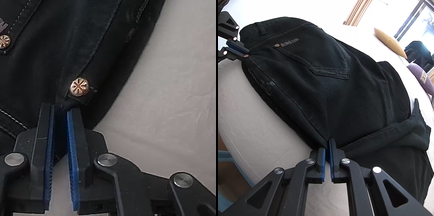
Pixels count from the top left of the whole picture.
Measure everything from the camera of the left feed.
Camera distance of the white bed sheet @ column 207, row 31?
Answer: Looking through the camera, the white bed sheet @ column 207, row 31 is about 13.5 cm away.
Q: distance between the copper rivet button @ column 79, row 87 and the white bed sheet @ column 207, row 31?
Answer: In the real scene, the copper rivet button @ column 79, row 87 and the white bed sheet @ column 207, row 31 are separated by 8.3 cm, point to point.
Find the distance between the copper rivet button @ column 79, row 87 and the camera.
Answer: The depth at the copper rivet button @ column 79, row 87 is 12.5 cm.
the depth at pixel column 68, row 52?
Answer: Pixel column 68, row 52 lies at roughly 13.3 cm from the camera.
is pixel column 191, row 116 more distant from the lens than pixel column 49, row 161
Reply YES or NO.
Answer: YES.
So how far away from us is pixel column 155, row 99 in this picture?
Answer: The camera is separated from pixel column 155, row 99 by 13.1 cm.
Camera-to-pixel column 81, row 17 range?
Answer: The depth of pixel column 81, row 17 is 13.6 cm.
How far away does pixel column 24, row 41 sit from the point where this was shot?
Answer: The distance between the lens and pixel column 24, row 41 is 13.6 cm.
